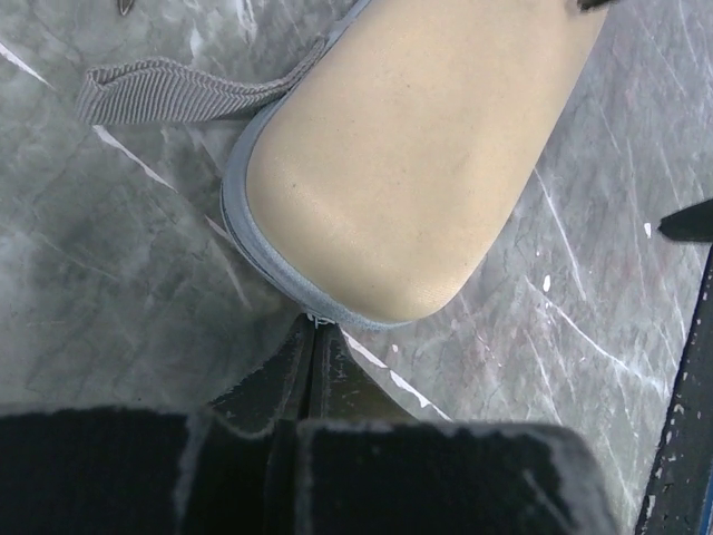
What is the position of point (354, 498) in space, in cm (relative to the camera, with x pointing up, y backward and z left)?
(-1.5, -3.1, 0.0)

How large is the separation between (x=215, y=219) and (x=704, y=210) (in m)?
0.175

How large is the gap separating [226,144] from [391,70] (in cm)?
5.7

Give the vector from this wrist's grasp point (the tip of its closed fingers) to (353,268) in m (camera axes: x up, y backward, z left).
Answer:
(0.018, 0.032, -0.011)

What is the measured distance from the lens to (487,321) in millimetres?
209

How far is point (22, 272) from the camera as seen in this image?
0.116m

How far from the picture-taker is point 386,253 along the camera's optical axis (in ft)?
0.387

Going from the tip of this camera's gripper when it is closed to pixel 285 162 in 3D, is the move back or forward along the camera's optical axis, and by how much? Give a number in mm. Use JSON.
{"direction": "back", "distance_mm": 36}

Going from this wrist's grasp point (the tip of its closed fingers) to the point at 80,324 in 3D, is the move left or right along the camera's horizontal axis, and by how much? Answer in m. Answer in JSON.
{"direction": "left", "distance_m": 0.061}

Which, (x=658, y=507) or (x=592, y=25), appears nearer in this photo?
(x=592, y=25)

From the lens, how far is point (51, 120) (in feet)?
0.401

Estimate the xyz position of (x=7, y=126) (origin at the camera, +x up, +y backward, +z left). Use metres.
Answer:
(0.035, -0.117, 0.088)

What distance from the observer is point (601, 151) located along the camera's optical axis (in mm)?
271

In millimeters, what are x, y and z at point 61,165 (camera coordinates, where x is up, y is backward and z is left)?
(27, -123, 77)

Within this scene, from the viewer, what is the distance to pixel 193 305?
13.9cm

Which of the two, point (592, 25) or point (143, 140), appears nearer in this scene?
point (143, 140)

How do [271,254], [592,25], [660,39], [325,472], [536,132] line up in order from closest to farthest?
[325,472] → [271,254] → [536,132] → [592,25] → [660,39]

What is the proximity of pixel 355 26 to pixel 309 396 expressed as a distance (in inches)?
3.89

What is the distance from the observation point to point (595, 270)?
0.258m

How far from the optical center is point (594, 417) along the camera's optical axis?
24.8 centimetres

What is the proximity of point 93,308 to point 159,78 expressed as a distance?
6.6cm

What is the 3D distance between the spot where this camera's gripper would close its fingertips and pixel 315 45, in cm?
9.8

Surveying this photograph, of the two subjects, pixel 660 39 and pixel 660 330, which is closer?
pixel 660 330

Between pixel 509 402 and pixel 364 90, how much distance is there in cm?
15.3

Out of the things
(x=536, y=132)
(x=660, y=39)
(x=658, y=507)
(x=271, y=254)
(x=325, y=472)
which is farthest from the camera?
(x=660, y=39)

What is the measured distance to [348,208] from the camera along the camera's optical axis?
0.377ft

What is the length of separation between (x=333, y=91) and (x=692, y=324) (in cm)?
31.1
